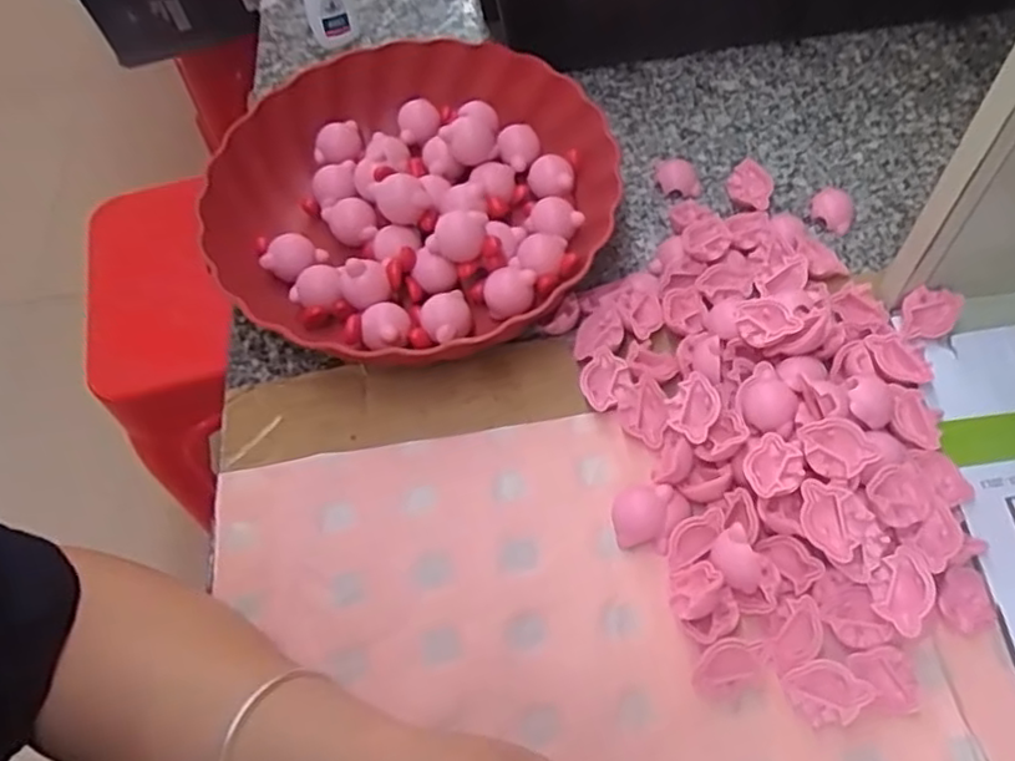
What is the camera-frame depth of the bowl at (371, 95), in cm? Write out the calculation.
Edges: (199, 203), (620, 201)
Actual span across the view ~ 26.2 cm
Span in pixels = sqrt((620 - 199)**2 + (203 - 201)**2) = 421 px
Focal length ~ 750 px
Depth = focal length * actual span / span in pixels = 750 * 26.2 / 421 = 46.7 cm
